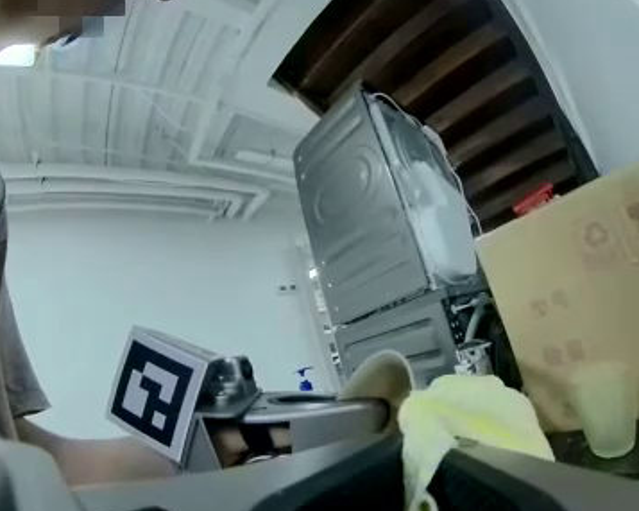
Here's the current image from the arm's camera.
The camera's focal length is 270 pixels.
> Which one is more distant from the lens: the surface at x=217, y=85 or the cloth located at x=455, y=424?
The surface at x=217, y=85.
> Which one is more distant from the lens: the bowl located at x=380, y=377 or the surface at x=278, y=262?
The surface at x=278, y=262.
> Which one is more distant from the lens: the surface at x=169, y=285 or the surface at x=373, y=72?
The surface at x=169, y=285.
